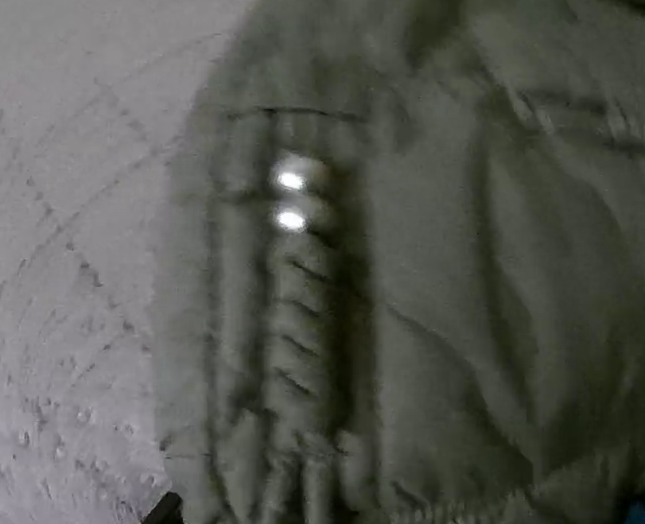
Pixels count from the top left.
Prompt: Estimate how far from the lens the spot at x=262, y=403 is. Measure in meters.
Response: 0.078 meters

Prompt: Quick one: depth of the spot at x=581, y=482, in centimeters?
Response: 7.8 centimeters

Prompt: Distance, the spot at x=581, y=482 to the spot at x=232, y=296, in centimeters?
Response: 7.5 centimeters

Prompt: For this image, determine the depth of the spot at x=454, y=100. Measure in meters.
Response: 0.104 meters

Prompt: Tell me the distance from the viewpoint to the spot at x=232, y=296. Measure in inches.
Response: 3.3 inches

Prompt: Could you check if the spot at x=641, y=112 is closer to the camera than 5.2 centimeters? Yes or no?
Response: No

